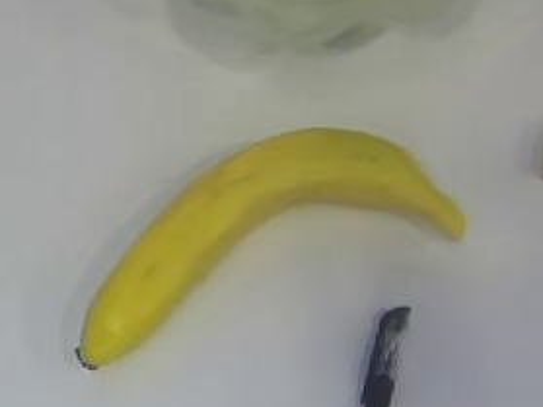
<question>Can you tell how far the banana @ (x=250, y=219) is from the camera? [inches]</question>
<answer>About 18in.</answer>
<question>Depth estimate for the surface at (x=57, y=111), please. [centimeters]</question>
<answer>Somewhere near 51cm.</answer>
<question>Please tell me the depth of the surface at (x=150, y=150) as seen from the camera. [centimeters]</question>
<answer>It's about 50cm away.</answer>
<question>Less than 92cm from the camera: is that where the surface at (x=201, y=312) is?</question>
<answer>Yes.</answer>
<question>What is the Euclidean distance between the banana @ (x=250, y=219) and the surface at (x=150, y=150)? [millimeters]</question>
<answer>Somewhere around 75mm.</answer>
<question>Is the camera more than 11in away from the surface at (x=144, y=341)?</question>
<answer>Yes.</answer>
